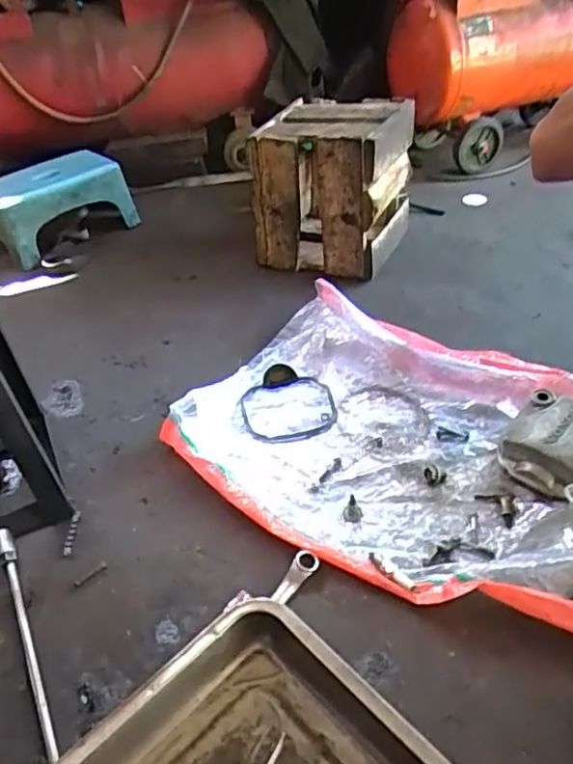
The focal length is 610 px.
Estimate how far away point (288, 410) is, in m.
0.83
